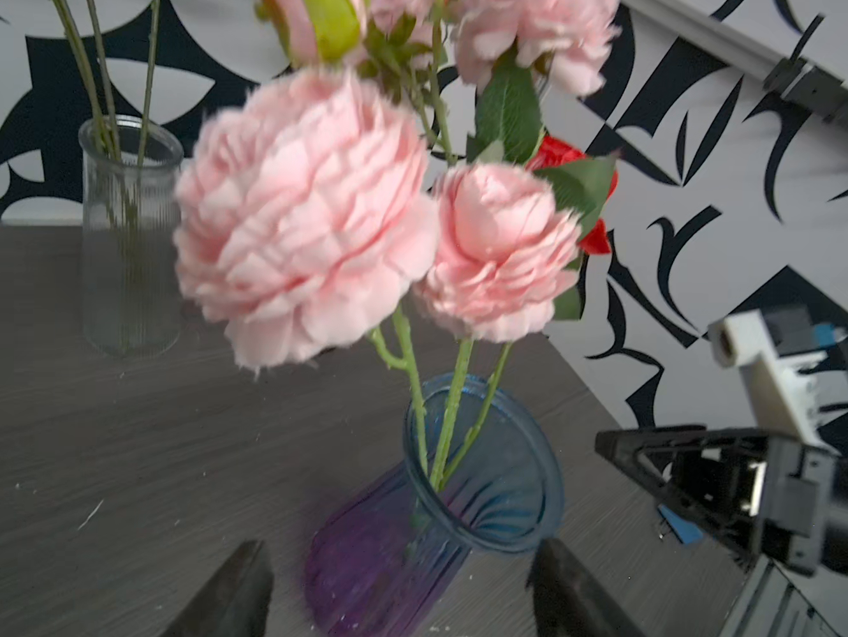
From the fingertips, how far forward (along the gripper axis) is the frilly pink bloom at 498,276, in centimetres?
roughly 8.8 cm
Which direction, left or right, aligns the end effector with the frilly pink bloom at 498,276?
right
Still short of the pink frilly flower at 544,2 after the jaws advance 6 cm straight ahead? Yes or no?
yes
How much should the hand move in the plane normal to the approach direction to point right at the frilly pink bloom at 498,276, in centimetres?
right: 4.0 cm, up: 3.1 cm
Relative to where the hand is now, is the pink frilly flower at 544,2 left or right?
right
